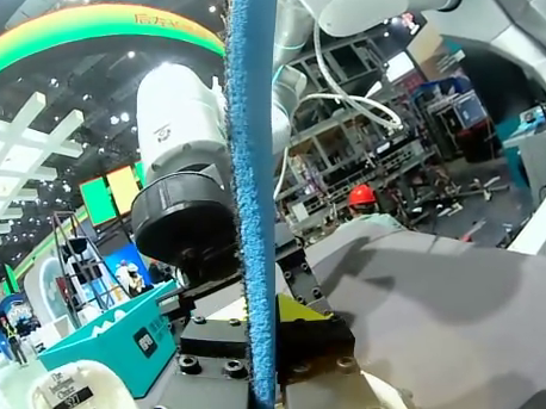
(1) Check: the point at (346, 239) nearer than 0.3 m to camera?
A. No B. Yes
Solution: A.
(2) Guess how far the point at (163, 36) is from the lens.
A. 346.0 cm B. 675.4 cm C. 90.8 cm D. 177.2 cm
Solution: A.
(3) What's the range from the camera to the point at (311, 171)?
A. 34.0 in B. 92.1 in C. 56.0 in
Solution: B.
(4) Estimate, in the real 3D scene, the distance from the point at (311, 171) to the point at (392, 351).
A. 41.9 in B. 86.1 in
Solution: B.
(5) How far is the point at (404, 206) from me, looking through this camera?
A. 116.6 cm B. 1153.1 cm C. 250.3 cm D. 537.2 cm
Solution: C.
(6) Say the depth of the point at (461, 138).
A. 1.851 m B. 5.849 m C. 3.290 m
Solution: C.
